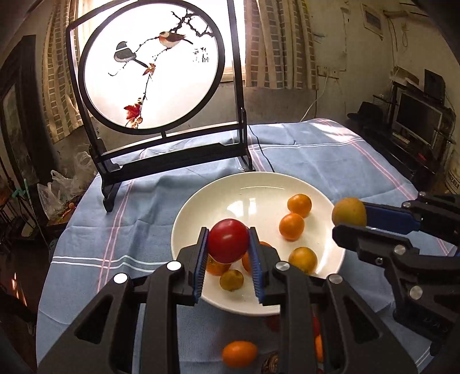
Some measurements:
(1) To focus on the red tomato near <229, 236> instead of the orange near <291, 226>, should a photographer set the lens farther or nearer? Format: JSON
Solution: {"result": "nearer"}
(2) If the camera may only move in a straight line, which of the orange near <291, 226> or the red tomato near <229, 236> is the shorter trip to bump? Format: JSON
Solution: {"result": "the red tomato"}
